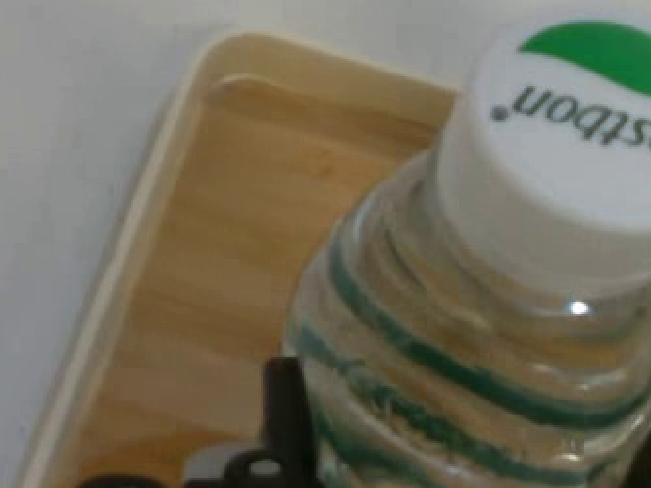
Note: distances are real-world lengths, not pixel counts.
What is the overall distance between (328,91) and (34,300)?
0.366 feet

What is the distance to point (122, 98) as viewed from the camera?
362 millimetres

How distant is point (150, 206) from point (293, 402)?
192mm

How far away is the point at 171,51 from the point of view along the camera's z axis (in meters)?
0.372

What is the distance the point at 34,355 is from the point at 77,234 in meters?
0.039

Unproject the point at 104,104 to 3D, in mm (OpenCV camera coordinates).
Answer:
(-68, -43, 360)

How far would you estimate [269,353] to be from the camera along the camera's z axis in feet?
1.099

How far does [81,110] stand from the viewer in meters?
0.359

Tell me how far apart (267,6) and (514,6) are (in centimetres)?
8.3

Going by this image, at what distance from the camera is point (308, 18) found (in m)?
0.385

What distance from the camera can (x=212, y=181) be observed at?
0.355 metres

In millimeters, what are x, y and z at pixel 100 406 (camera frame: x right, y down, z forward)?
(-61, 45, 322)

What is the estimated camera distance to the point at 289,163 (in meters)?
0.361

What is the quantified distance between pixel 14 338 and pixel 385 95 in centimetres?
13.4

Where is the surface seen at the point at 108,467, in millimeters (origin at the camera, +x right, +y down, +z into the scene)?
(-58, 60, 316)

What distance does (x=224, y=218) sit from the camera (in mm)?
350

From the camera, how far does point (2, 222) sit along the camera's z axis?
33.9cm

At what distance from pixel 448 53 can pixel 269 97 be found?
0.204ft
